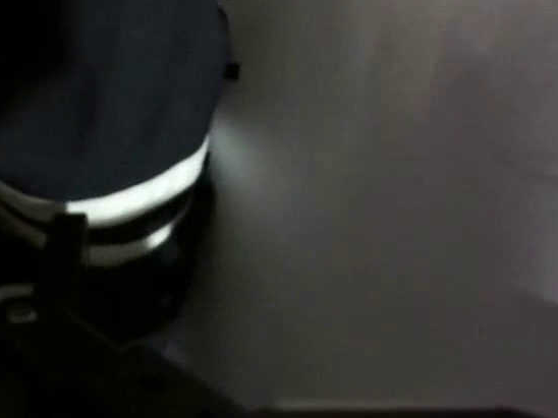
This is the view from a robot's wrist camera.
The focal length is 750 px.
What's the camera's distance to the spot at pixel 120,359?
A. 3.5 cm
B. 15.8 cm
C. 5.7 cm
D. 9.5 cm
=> D
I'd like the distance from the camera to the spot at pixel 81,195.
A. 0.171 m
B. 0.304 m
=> A
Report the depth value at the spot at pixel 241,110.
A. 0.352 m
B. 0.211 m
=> B
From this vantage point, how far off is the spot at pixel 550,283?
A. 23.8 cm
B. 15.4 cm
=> B
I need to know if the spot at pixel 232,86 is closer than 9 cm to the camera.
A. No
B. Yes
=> A
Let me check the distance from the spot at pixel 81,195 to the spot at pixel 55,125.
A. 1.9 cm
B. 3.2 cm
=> A
